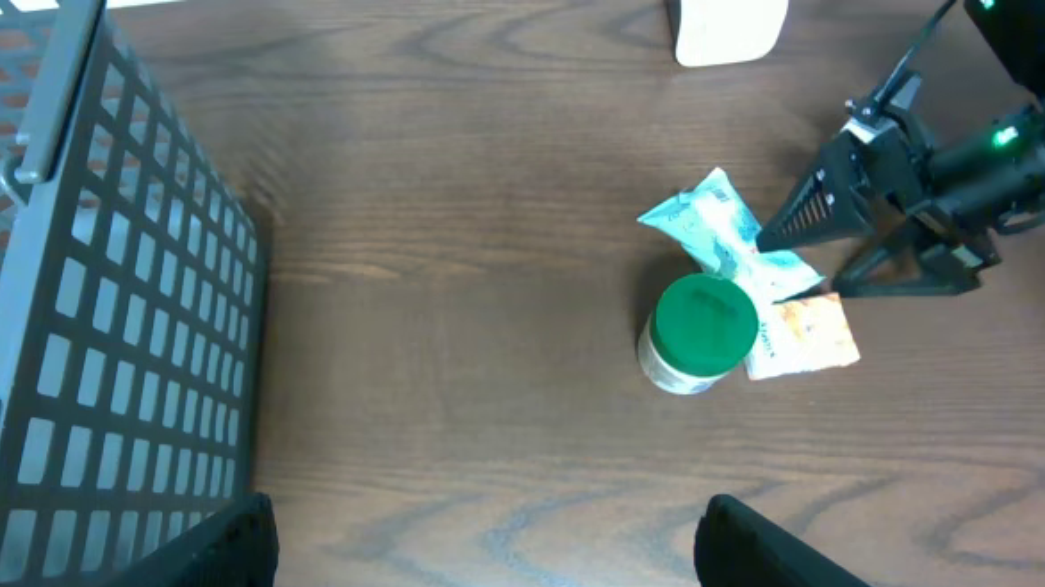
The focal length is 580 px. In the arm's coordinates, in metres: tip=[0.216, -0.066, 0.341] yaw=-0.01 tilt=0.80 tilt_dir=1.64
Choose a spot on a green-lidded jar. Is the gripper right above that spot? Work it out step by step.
Green-lidded jar: pixel (701, 329)
Going straight down, the gripper lands at: (518, 529)
Offset right in the image ≈ 0.120 m
Offset up in the image ≈ 0.120 m
Image right, in the arm's axes = (cos(yaw), sin(yaw)) = (cos(-0.01), sin(-0.01)) = (1.000, -0.010)
Image up, in the arm's axes = (-sin(yaw), cos(yaw)) = (0.010, 1.000)
Move = offset right × image right + offset up × image up = 0.120 × (1.000, -0.010) + 0.120 × (0.010, 1.000) = (0.121, 0.119) m
New position = tip + move = (0.216, -0.066) + (0.121, 0.119) = (0.337, 0.053) m
Distance to move = √(0.121² + 0.119²) = 0.170 m
Lined up (within 0.02 m)? 0.170 ≥ 0.02, so no
